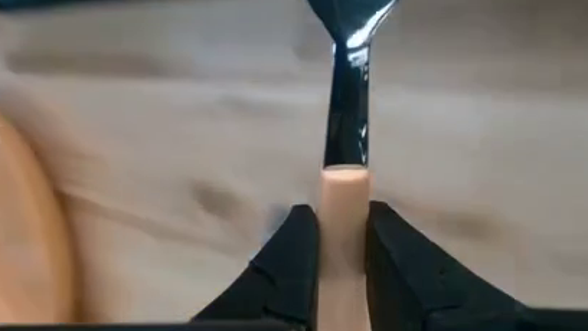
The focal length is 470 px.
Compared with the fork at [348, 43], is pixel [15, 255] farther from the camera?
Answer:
Yes.
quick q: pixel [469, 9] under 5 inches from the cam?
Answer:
No.
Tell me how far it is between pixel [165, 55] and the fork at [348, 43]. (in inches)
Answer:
7.6 inches or so.
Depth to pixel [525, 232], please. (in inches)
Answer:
6.9 inches from the camera.
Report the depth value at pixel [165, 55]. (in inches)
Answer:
It's 10.3 inches away.
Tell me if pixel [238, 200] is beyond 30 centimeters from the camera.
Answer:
No.
